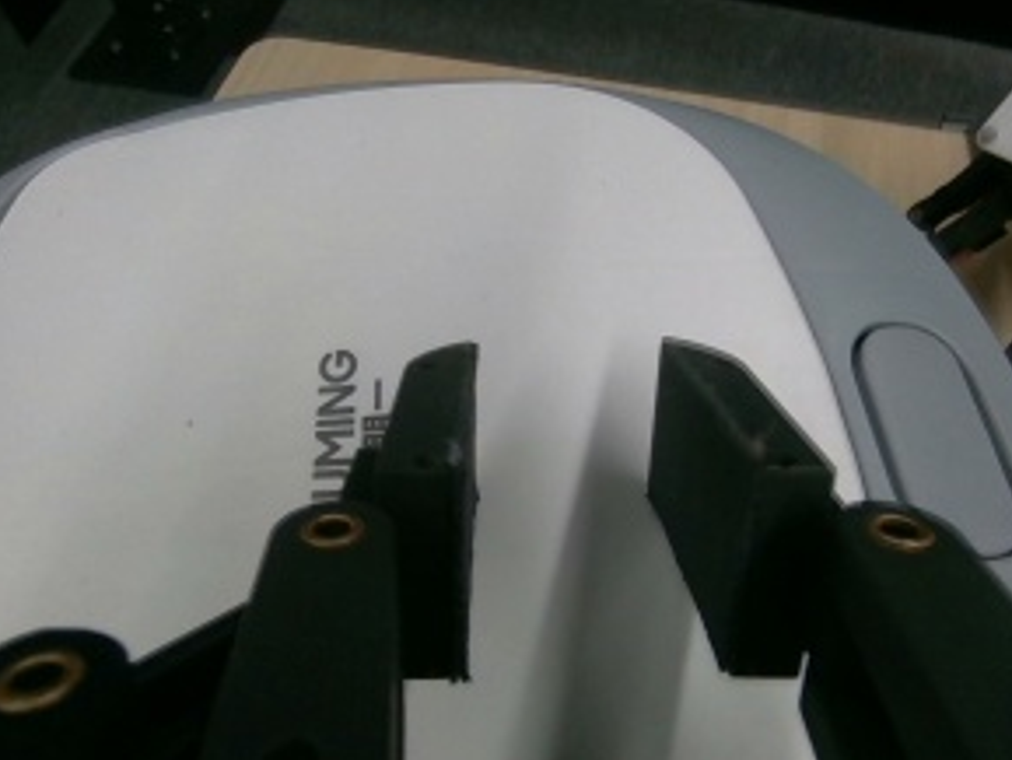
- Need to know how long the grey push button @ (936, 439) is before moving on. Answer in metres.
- It's 0.038 m long.
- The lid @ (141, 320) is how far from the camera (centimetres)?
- The depth is 13.7 cm.
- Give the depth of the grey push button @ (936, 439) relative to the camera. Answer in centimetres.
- Around 12.1 cm.
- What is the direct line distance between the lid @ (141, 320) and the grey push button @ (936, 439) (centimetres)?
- My estimate is 13.7 cm.
